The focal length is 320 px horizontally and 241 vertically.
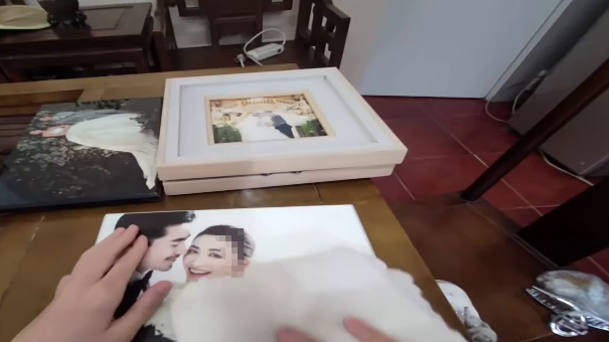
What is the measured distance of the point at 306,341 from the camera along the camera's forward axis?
7.68 inches

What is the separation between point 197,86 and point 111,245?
0.342 m

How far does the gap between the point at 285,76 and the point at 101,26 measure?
2.803 ft

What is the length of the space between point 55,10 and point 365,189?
3.650 ft

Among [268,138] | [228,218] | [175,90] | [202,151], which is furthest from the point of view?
[175,90]

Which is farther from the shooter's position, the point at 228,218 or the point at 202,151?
the point at 202,151

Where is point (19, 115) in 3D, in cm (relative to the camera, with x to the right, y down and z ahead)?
(-57.3, -15.6, 56.8)

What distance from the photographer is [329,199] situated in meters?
0.372

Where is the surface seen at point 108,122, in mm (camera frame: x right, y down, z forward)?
(-288, -99, 443)

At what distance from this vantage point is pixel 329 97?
47.1 centimetres

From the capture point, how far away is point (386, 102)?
2.218 m

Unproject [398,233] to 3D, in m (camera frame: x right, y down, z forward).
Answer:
(0.088, 0.083, 0.336)

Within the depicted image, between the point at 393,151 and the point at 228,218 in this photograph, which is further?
the point at 393,151

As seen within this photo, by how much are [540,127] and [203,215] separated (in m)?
0.625

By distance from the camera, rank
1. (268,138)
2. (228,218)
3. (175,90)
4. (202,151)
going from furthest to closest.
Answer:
(175,90)
(268,138)
(202,151)
(228,218)

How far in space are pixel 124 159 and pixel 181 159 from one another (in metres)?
0.110

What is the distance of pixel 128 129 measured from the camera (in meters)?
0.430

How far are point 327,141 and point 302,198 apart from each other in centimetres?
9.0

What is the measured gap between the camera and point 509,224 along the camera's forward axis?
0.792m

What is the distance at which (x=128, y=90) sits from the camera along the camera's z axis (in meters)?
0.571

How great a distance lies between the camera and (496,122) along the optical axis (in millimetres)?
2220

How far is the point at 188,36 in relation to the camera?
1.313 meters
